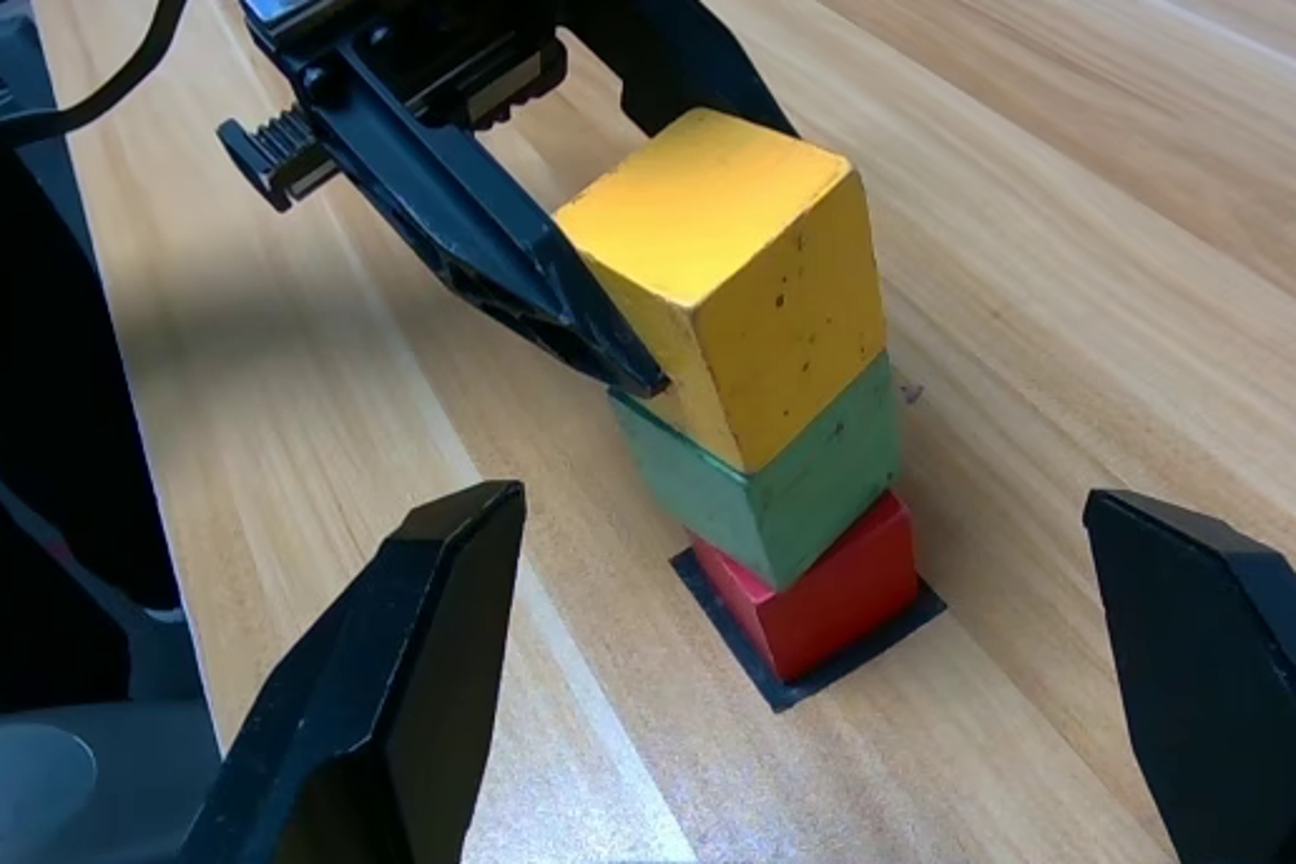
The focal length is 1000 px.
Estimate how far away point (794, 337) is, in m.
0.180
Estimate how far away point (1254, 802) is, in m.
0.091
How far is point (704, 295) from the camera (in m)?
0.160
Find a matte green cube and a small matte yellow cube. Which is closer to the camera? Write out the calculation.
Matte green cube: at (777, 516), depth ≈ 20.3 cm
Small matte yellow cube: at (727, 234), depth ≈ 16.7 cm
Compare the depths: 16.7 < 20.3
Closer: small matte yellow cube
